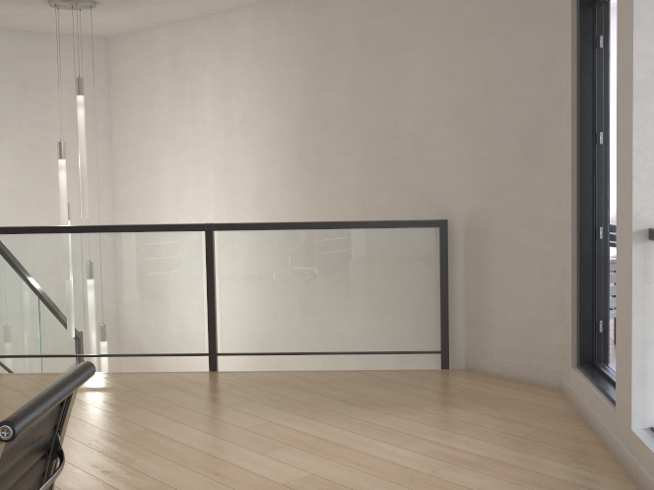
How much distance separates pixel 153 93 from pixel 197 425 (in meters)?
4.54

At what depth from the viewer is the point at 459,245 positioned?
580 cm

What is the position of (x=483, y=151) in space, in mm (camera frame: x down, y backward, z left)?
(-605, -5590, -1003)

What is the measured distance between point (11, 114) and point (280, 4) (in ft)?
10.2

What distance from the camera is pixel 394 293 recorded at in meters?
5.84

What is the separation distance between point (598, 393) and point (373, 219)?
7.69ft

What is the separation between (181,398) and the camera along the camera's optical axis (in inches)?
208

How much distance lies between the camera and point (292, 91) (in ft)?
22.7

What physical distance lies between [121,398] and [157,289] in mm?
877

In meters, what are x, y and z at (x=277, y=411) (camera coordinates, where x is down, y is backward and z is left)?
(0.94, -4.98, 0.28)

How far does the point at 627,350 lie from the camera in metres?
3.94

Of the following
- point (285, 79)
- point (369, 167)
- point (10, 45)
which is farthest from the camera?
point (10, 45)

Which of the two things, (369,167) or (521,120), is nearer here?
(521,120)

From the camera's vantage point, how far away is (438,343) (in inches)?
237

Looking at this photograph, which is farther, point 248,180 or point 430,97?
point 248,180

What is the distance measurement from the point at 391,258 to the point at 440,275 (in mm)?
345

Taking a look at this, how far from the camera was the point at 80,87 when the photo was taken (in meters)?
6.84

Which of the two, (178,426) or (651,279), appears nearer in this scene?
(651,279)

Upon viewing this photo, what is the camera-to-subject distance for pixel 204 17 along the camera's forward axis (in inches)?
304

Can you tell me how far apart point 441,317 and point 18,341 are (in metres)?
2.88

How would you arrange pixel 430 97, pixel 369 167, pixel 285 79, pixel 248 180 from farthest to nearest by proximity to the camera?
pixel 248 180
pixel 285 79
pixel 369 167
pixel 430 97

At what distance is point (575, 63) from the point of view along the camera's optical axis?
4873mm

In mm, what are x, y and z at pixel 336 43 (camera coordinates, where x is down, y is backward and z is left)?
(-1512, -6506, -70)
